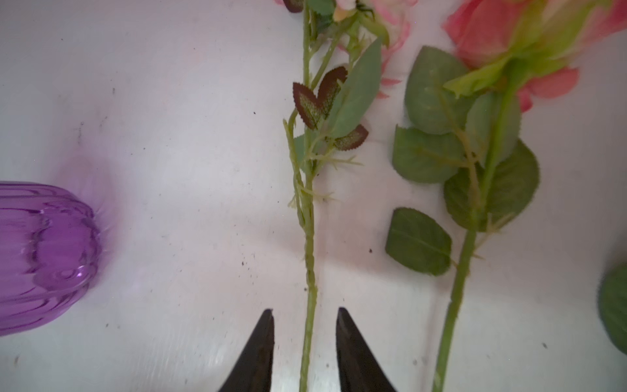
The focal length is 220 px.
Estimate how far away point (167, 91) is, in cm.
19.4
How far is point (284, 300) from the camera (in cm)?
15.3
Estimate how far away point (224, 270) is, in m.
0.164
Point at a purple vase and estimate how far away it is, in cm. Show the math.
Position in the image: (49, 230)
Edges: (50, 186), (50, 320)
Size in the image = 320 - 186 = 134 px
Real size ≈ 9.8 cm
Depth = focal length × real size / size in the image = 220 × 9.8 / 134 = 16.1 cm
